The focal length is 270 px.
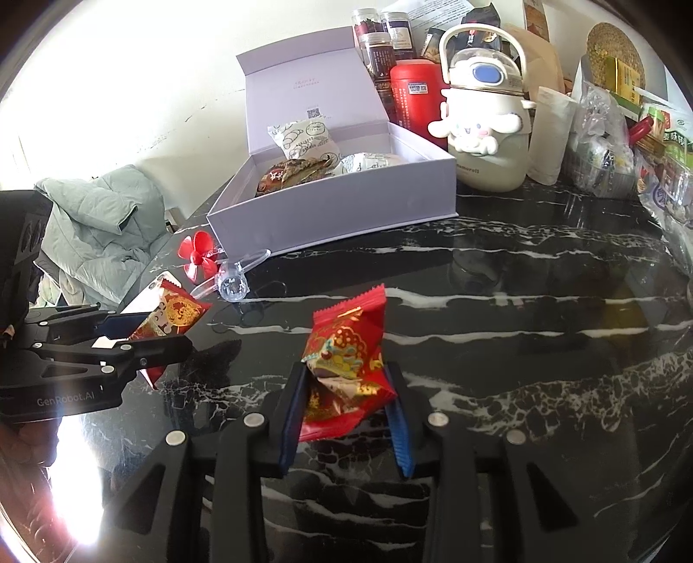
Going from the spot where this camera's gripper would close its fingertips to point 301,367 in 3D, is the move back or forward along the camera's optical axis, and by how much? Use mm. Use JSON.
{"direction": "back", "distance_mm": 21}

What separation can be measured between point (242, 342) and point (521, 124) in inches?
11.55

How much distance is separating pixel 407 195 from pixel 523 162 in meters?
0.152

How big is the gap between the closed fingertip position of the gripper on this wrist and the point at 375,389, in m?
0.039

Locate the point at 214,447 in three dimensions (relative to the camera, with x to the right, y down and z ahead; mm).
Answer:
(-40, 45, 66)

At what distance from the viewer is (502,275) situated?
0.557 feet

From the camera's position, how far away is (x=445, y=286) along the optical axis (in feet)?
0.572

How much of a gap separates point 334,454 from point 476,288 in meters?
0.137

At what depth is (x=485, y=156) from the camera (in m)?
0.211

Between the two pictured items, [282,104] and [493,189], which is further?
[282,104]

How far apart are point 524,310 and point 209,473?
18.7 cm

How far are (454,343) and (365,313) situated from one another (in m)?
0.063

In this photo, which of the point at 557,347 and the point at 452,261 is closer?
the point at 557,347

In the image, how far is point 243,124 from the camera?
0.575 meters

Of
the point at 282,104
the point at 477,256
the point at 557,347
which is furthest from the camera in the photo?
the point at 282,104

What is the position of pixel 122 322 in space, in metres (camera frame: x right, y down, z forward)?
(-0.163, 0.017, 0.146)

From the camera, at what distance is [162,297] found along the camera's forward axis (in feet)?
0.515

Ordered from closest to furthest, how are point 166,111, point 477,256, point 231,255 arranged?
point 477,256, point 231,255, point 166,111

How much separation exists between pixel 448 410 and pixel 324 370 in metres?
0.067

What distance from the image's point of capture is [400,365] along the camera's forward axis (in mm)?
142

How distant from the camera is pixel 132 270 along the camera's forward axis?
592 millimetres

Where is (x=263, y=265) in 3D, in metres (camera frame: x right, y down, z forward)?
(-0.074, -0.032, 0.234)

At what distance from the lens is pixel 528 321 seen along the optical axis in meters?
0.140

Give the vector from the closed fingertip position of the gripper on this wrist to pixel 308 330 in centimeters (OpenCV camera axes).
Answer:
(-2.4, -1.7, 4.3)

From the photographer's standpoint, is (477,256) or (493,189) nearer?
(477,256)

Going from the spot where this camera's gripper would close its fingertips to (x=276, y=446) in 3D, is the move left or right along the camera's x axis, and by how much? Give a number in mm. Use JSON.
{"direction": "left", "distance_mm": 21}

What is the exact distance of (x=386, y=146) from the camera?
0.369 metres
